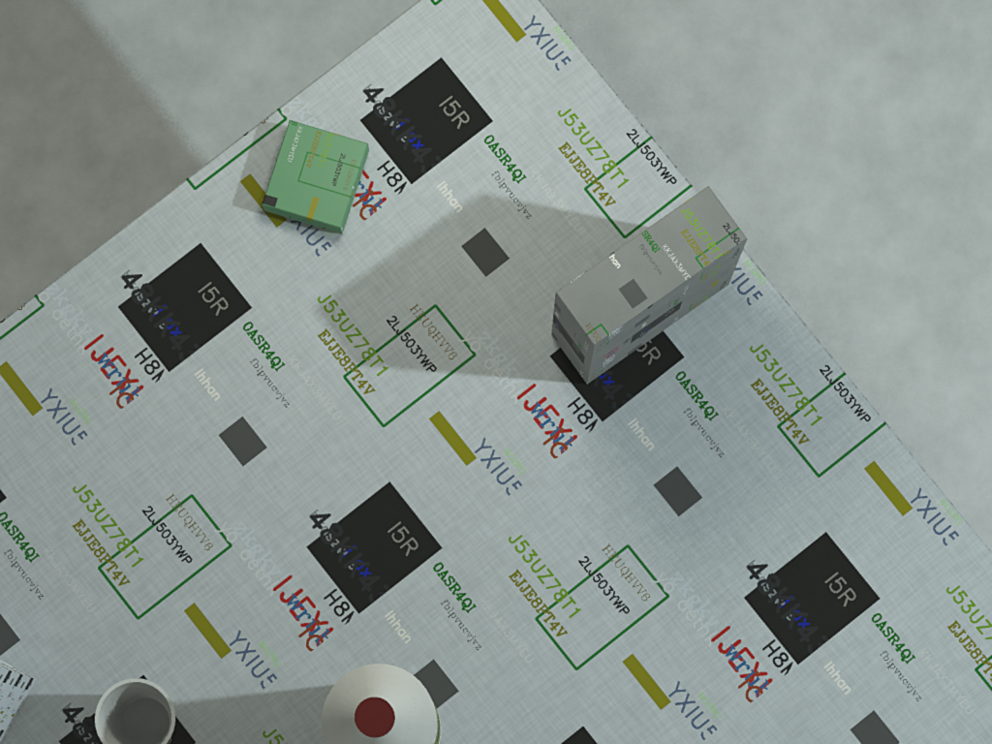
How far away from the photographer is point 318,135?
2680 millimetres

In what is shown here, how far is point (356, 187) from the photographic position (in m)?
2.698

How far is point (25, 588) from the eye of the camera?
265.2cm

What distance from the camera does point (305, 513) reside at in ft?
8.729

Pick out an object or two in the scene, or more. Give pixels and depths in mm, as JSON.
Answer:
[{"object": "bottle", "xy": [380, 708], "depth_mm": 2327}]

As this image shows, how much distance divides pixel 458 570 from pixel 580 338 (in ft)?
0.849

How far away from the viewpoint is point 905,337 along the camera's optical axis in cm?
332.2

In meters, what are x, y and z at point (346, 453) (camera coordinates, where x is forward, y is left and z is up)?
(2.668, 0.128, -0.070)

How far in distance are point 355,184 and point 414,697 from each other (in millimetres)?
506

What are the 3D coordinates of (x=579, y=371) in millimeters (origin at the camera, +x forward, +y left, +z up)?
(2666, -72, 0)

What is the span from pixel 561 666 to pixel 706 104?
91.4 cm

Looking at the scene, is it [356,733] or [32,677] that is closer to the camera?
[356,733]

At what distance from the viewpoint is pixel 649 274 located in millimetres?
2478

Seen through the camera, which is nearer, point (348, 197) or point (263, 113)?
point (348, 197)

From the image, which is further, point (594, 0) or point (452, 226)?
point (594, 0)

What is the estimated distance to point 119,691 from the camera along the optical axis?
2.575 meters

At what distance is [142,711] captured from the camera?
8.635ft

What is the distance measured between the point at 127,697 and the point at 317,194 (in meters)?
0.456
